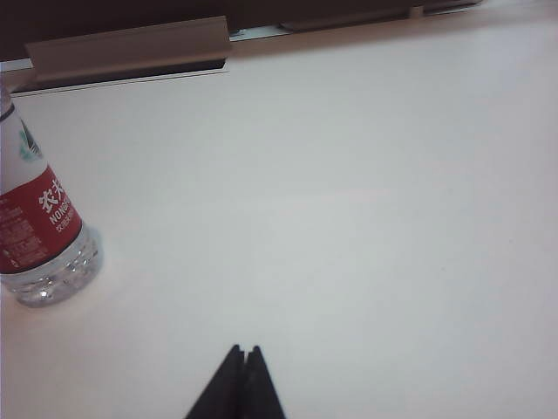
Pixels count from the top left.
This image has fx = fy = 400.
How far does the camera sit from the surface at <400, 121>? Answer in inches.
Roughly 15.9 in from the viewpoint.
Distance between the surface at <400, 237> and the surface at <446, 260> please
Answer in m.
That's roughly 0.034 m.
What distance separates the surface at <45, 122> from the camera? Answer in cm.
Close to 55.8 cm.
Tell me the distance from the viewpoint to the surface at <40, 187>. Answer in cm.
22.3 cm from the camera.
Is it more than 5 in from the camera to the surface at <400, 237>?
yes
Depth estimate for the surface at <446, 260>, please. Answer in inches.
Somewhere near 10.0 in.
